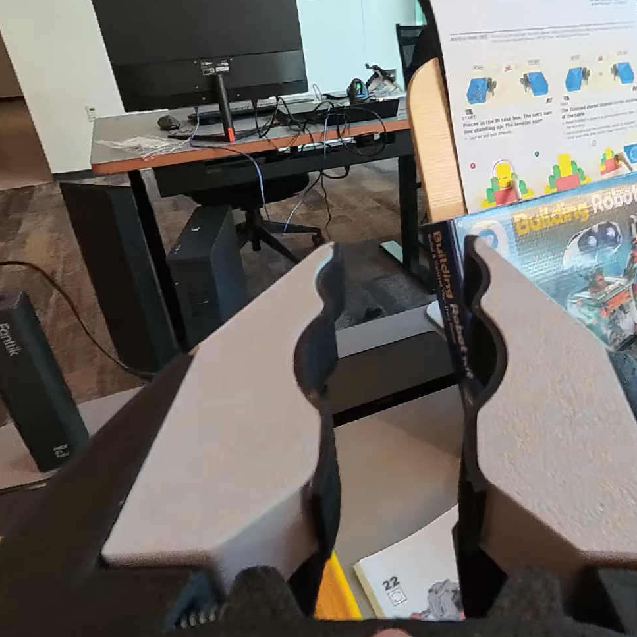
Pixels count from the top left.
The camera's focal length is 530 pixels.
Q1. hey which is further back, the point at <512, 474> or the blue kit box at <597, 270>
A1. The blue kit box at <597, 270>

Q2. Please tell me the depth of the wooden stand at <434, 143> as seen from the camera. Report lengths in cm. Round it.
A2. 52 centimetres

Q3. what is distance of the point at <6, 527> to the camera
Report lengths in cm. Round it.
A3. 50 centimetres

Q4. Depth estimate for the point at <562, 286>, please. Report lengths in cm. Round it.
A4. 48 centimetres

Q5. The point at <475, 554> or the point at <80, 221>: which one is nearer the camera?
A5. The point at <475, 554>

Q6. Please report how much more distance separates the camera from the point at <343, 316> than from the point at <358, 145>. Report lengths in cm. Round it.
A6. 35 centimetres

